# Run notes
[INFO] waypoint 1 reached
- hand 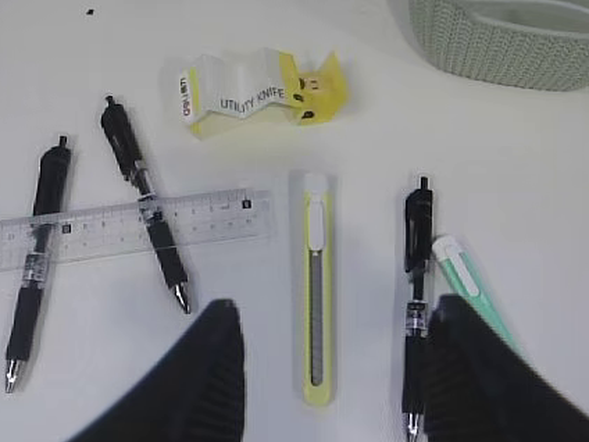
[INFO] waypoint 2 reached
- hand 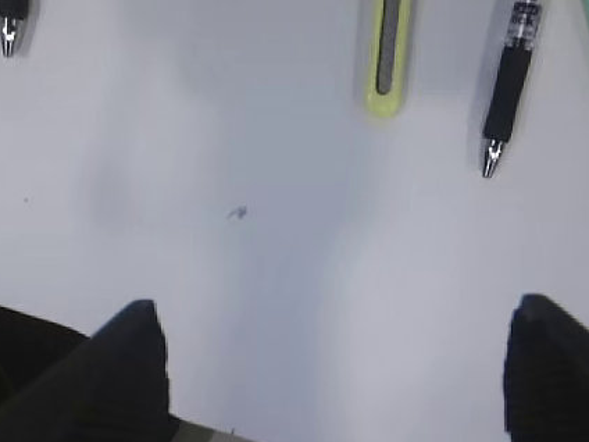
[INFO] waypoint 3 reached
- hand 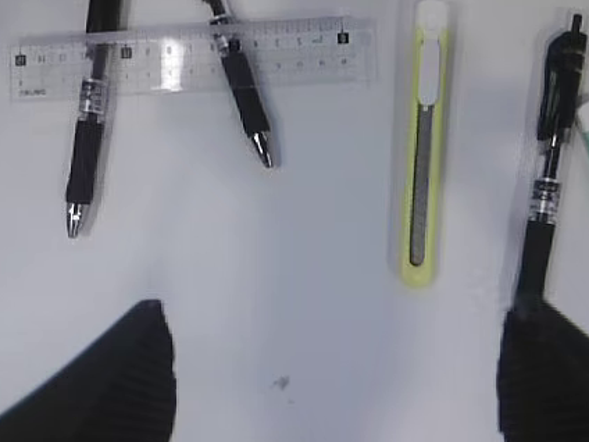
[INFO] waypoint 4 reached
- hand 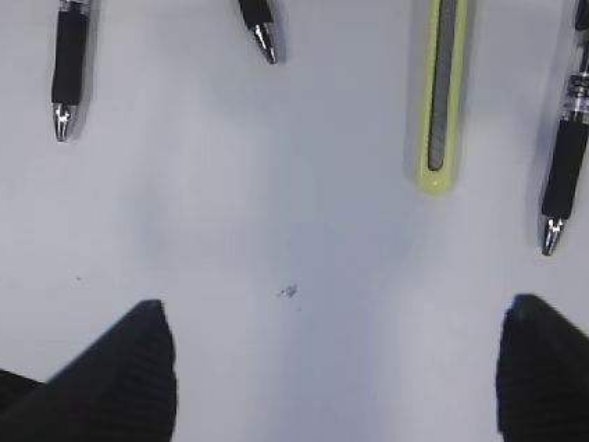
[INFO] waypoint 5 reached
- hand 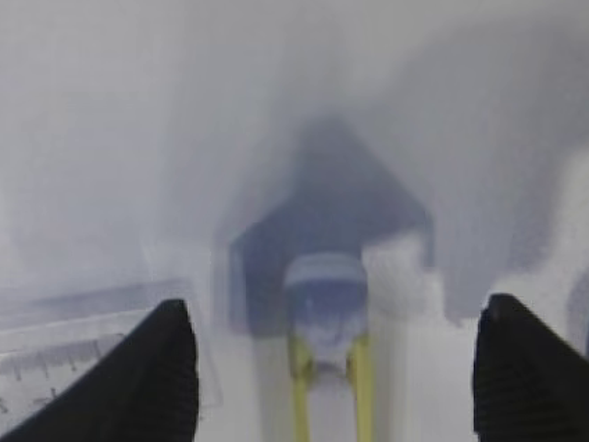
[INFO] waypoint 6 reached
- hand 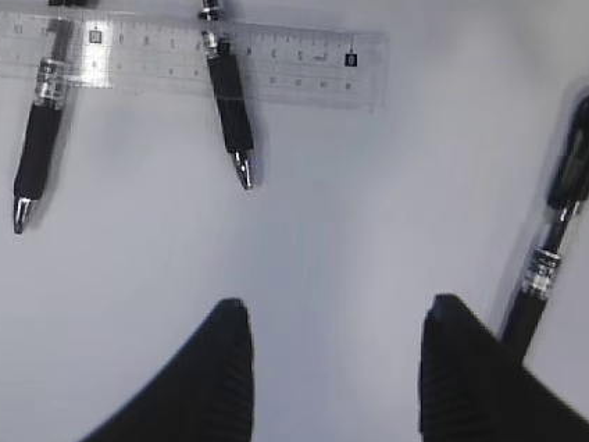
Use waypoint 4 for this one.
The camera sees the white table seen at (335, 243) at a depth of 11.3 inches.
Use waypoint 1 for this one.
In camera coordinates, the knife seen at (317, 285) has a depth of 14.7 inches.
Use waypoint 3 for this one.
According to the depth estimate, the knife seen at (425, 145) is 11.7 inches from the camera.
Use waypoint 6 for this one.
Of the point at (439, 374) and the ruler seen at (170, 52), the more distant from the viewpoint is the ruler seen at (170, 52).
